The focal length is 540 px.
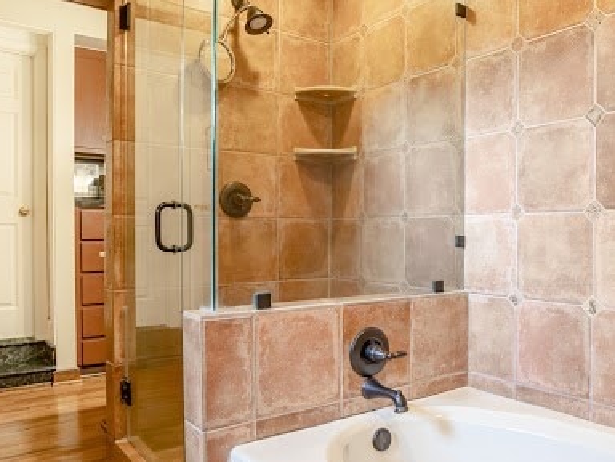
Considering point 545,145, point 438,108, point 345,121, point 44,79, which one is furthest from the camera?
point 44,79

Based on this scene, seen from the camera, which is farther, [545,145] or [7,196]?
[7,196]

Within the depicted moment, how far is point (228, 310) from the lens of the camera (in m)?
1.52

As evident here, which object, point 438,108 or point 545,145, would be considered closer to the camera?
point 545,145

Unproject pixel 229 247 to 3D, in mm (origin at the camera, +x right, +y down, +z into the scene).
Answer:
(-278, 63, 1991)

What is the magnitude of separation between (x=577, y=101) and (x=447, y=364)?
0.98 metres

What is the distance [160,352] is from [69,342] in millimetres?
2112

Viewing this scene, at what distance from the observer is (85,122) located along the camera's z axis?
401 cm

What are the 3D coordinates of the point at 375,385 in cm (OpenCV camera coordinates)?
(21, 47, 160)

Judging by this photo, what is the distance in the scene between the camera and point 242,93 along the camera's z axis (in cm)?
231

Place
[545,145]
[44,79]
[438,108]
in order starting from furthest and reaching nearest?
[44,79] → [438,108] → [545,145]

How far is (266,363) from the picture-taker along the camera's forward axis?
4.96 ft

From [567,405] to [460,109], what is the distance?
111 centimetres

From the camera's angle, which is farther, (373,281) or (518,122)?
(373,281)

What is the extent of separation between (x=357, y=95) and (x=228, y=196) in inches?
33.3

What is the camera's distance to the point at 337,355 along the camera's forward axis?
1624 mm

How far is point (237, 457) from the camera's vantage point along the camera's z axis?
138 cm

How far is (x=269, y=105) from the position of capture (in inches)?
95.8

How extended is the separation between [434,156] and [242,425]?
1.27m

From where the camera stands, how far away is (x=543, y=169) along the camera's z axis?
1672mm

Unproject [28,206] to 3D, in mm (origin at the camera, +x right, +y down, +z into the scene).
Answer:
(-2034, -177, 4128)

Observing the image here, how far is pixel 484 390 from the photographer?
1866mm

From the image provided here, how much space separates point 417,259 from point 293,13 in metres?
1.30
